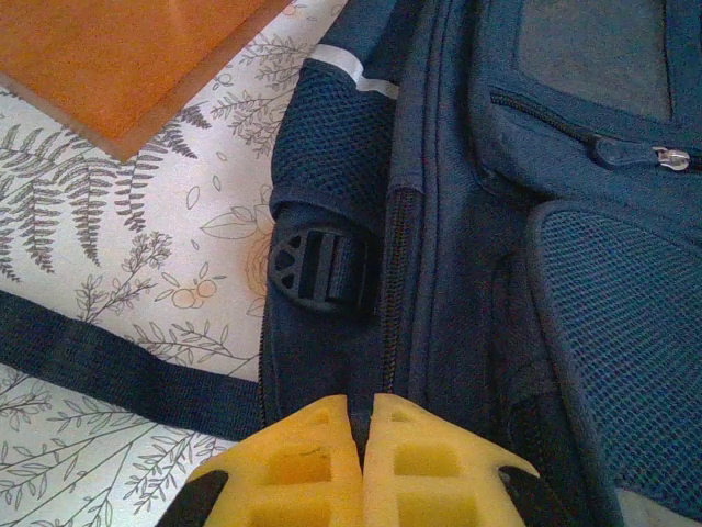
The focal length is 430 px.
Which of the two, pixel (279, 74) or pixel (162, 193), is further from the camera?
pixel (279, 74)
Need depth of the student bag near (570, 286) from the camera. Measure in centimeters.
roughly 11.8 cm
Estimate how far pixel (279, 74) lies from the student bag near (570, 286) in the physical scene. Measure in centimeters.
roughly 19.4 cm
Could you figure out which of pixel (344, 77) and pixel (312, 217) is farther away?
pixel (344, 77)
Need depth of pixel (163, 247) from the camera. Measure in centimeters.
roughly 19.4 cm
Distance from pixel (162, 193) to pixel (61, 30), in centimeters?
roughly 9.2 cm
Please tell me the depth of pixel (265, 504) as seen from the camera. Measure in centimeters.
roughly 6.0 cm
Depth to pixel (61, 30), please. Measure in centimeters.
roughly 20.2 cm
